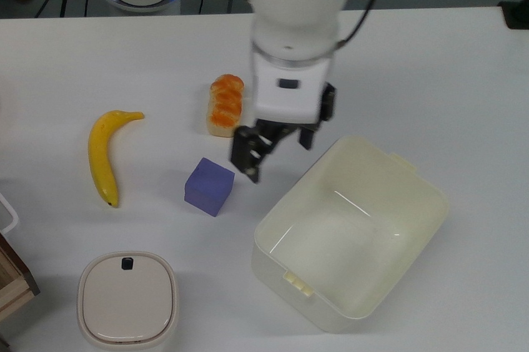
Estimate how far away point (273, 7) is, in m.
0.505
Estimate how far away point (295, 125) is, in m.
0.689
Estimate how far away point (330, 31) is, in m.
0.537
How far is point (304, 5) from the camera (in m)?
0.493
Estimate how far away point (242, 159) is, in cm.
67.1
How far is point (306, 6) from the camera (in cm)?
49.3
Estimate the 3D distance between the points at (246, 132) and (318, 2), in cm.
18.9
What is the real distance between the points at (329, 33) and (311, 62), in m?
0.031
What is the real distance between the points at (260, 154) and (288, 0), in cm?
22.6
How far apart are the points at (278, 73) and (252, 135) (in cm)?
11.5
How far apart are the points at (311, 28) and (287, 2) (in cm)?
4.0
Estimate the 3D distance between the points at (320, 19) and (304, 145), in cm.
26.7
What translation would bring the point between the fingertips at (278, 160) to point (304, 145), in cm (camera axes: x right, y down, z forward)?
3.7, -2.1, 0.7
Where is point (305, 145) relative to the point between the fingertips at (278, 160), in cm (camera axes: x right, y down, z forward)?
3.9, -2.0, 0.6
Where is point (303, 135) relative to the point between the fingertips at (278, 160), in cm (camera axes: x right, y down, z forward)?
3.3, -3.2, -0.4
